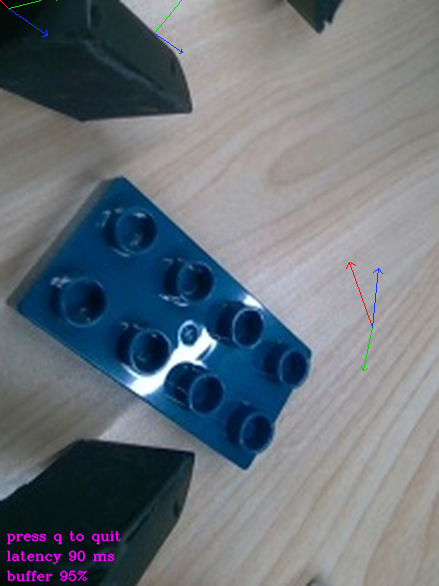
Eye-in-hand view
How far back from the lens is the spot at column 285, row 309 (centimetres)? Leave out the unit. 13.4
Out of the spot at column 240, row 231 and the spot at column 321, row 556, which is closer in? spot at column 240, row 231
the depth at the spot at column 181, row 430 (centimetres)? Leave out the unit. 12.0
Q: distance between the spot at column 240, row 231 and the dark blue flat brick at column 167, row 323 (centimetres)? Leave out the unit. 3.3
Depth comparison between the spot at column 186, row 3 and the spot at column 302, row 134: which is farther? spot at column 302, row 134
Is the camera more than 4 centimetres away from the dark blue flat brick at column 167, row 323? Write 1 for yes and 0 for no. 1
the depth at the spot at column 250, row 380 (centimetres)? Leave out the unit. 11.6
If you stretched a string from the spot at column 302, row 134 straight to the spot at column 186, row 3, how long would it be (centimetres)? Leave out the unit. 4.3
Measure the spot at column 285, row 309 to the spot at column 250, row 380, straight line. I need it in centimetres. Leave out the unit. 2.5
